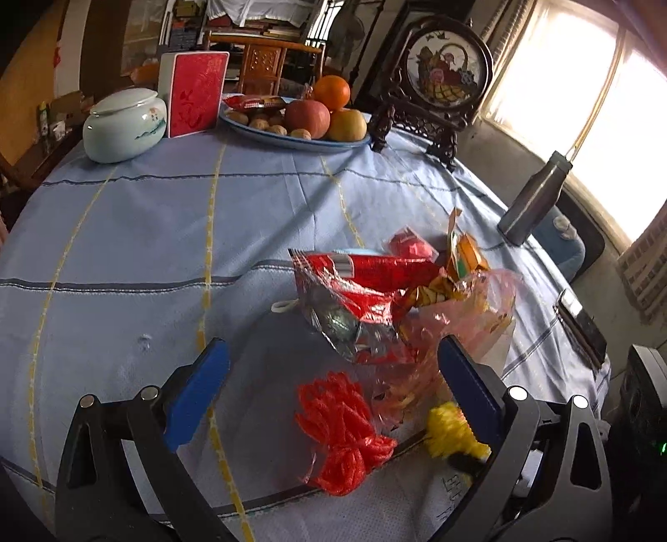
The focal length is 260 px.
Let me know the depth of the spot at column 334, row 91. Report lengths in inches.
approx. 15 inches
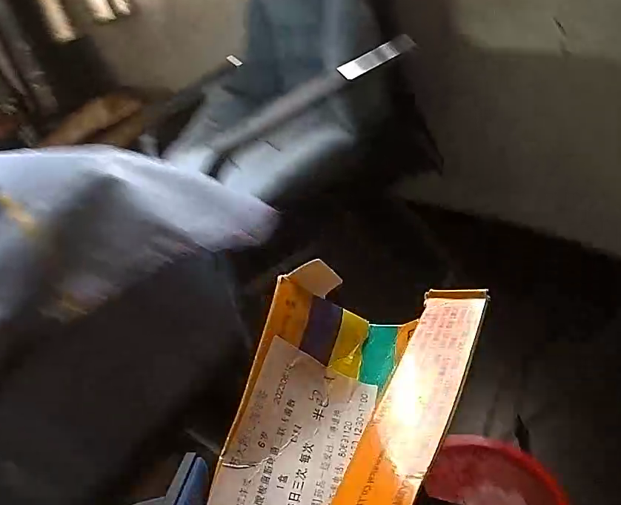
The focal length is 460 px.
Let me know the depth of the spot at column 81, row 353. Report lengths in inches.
approx. 7 inches
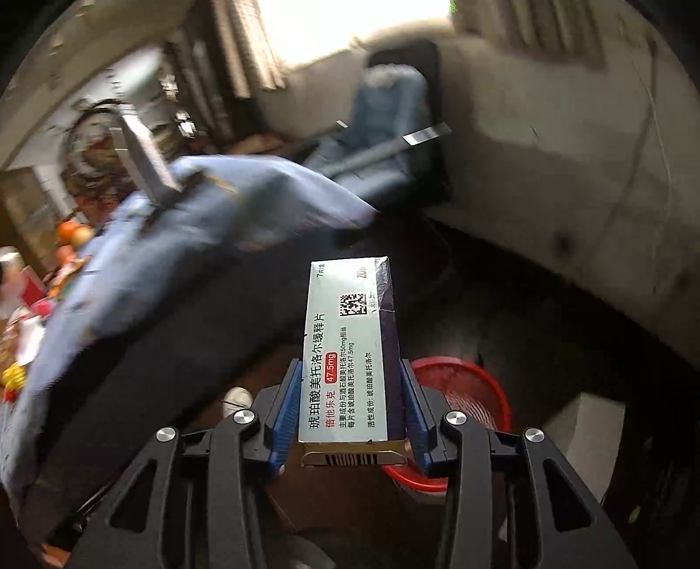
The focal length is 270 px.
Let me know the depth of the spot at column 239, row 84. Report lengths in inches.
approx. 42 inches
